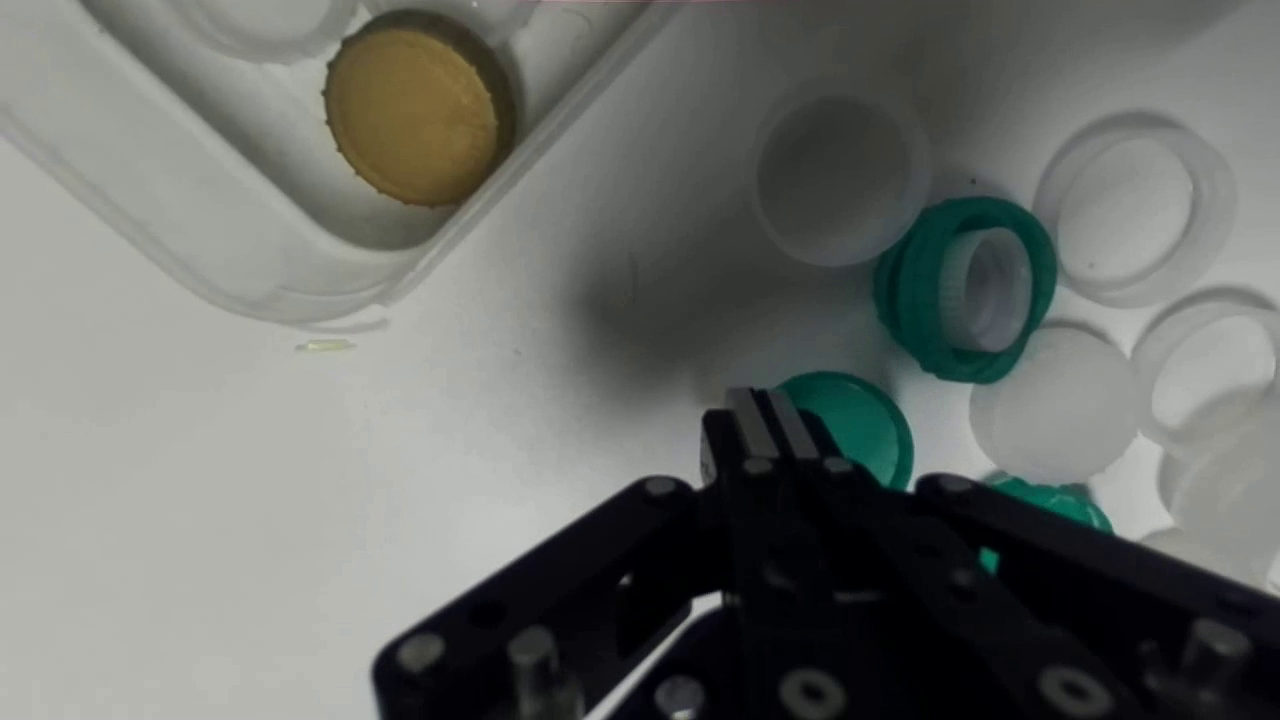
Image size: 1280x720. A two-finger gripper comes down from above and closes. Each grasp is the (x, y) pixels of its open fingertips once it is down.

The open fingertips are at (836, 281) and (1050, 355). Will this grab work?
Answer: Yes

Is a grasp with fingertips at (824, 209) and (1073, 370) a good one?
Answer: Yes

